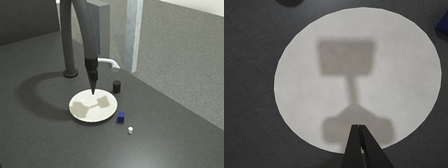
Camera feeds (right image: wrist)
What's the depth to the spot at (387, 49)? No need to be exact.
That's 7 inches.
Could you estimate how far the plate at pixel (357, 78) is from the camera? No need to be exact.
Looks like 8 inches.
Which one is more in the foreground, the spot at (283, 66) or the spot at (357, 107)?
Going with the spot at (283, 66).
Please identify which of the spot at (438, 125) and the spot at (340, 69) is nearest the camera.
The spot at (340, 69) is the nearer one.
